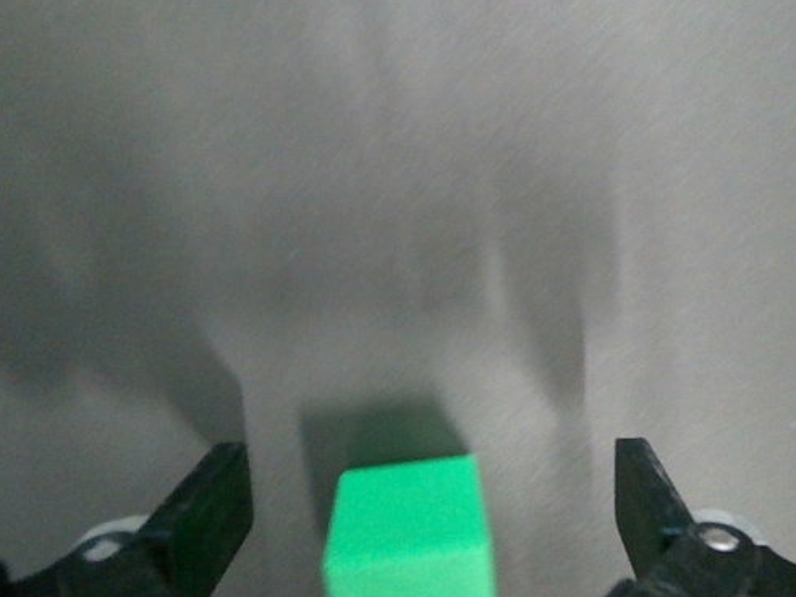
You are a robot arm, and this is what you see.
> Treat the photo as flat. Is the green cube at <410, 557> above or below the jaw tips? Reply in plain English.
The green cube at <410, 557> appears below the jaw tips in the photo.
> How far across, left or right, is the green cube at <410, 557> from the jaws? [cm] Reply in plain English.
Roughly 0.3 centimetres left.
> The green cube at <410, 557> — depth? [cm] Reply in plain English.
The green cube at <410, 557> sits about 13.3 centimetres away.
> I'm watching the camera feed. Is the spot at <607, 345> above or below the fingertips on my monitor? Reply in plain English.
The spot at <607, 345> appears above the fingertips in the frame.
